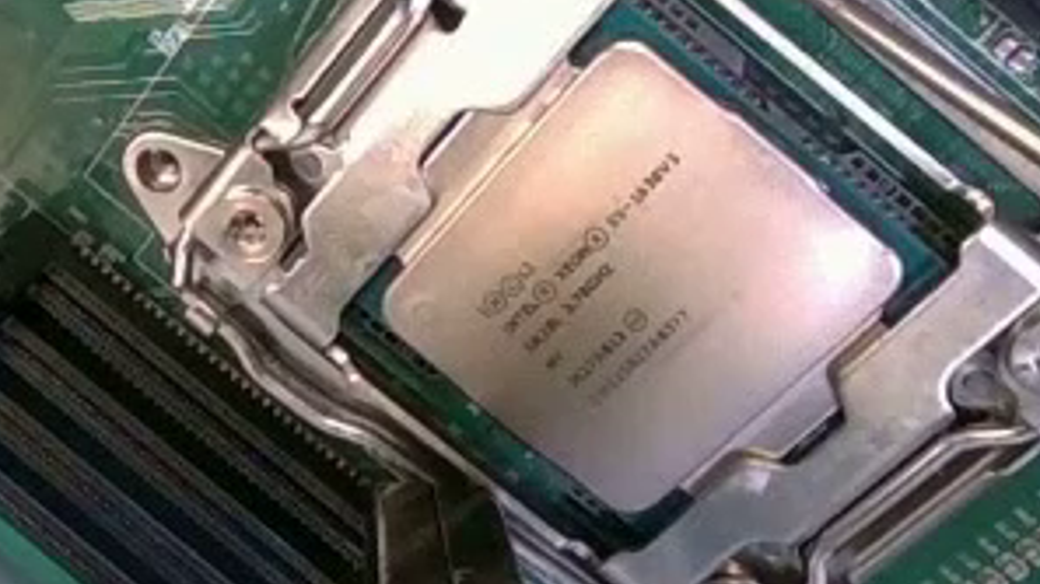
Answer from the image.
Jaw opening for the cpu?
The estimated width of the cpu is 3.9 cm.
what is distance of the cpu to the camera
The distance between the camera and the cpu comes out to 14.1 cm.
